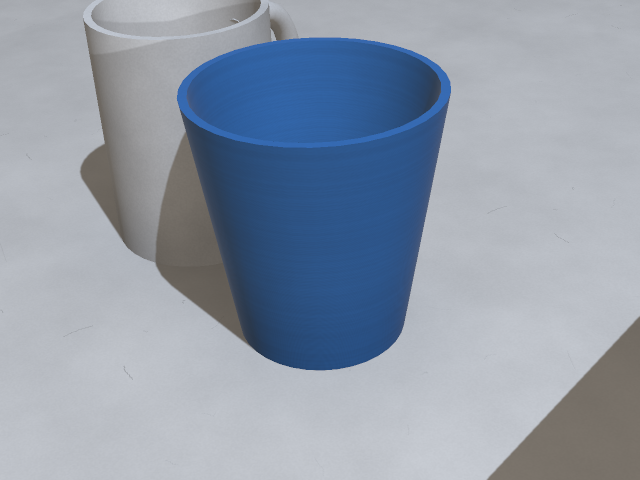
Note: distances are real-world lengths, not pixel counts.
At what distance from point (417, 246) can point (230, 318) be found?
7.9 centimetres

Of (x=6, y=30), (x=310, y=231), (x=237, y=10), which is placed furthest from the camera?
(x=6, y=30)

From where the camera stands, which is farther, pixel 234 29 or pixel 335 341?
pixel 234 29

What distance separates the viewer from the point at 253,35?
0.34 m

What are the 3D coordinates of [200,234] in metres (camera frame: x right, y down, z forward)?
(-0.047, -0.002, 0.366)

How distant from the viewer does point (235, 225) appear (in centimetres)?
28.8

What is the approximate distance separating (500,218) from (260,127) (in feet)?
0.40

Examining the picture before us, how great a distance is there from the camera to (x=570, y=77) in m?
0.52

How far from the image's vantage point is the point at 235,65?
0.32 meters

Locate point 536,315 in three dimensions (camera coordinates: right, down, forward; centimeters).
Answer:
(7.9, 2.8, 34.0)

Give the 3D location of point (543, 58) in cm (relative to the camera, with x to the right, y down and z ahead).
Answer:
(13.1, -10.7, 54.7)

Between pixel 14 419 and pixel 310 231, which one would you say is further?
pixel 14 419

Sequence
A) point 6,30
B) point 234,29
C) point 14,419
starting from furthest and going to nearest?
point 6,30 → point 234,29 → point 14,419

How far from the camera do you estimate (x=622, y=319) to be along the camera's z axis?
33.7 centimetres

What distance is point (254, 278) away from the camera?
0.30 meters

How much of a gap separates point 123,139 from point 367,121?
9.3 centimetres

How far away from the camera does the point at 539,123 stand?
1.556 feet

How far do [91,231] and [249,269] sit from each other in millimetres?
127

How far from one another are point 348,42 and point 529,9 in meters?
0.33

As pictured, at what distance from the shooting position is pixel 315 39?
329mm

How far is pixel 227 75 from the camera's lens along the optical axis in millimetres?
319

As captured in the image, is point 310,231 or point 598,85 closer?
point 310,231

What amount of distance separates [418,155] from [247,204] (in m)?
0.05
